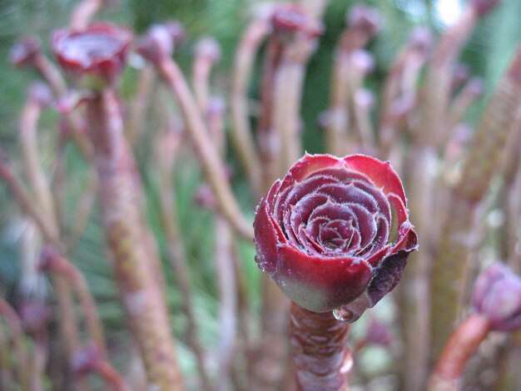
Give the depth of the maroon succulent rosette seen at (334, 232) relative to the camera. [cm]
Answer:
The camera is separated from the maroon succulent rosette seen at (334, 232) by 23.8 cm.
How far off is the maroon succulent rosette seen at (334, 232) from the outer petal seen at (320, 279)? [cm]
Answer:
The straight-line distance between the outer petal seen at (320, 279) and the maroon succulent rosette seen at (334, 232) is 1.6 cm.
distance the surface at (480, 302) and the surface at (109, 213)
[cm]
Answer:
Between the surface at (480, 302) and the surface at (109, 213), the distance is 18.0 cm.
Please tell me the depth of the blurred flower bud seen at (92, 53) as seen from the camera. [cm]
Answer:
The z-distance from the camera to the blurred flower bud seen at (92, 53) is 37.0 cm.
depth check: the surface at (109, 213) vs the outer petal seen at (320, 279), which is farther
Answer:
Measured from the camera, the farther of the surface at (109, 213) and the outer petal seen at (320, 279) is the surface at (109, 213).
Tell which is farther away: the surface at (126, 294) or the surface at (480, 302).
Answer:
In terms of distance to the camera, between the surface at (126, 294) and the surface at (480, 302) the larger belongs to the surface at (126, 294).
